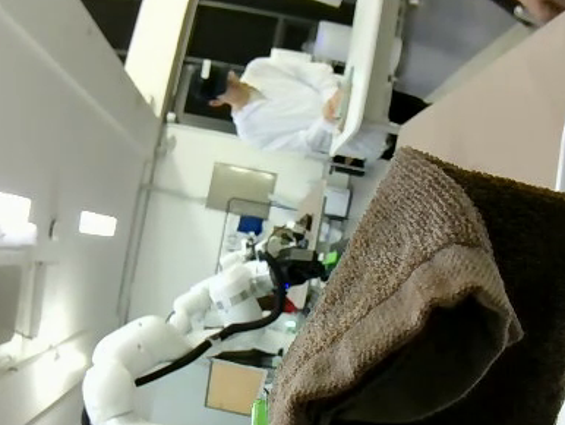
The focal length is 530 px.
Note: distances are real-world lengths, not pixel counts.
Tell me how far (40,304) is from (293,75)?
7.892 ft

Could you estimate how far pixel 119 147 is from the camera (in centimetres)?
499.3

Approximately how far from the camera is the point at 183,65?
6403 mm

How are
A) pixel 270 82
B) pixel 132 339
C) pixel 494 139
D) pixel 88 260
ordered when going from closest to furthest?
pixel 494 139 → pixel 132 339 → pixel 270 82 → pixel 88 260

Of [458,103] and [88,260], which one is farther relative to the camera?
[88,260]

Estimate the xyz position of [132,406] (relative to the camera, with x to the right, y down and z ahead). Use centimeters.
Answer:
(-31.0, 39.5, 102.2)

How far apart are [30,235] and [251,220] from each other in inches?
126.73

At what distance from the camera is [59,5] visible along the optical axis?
3.096m

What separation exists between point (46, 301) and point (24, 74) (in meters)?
1.734

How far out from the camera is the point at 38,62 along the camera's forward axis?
2.994 metres

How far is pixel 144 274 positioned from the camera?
233.84 inches

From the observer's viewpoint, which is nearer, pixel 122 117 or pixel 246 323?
pixel 246 323

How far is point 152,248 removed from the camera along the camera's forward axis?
6.015 meters

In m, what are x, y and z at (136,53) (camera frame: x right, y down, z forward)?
(-1.698, -1.903, 6.003)

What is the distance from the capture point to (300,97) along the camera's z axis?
2.437 metres

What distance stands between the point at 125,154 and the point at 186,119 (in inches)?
53.00

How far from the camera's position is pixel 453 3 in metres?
3.515

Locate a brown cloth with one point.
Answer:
(447, 305)
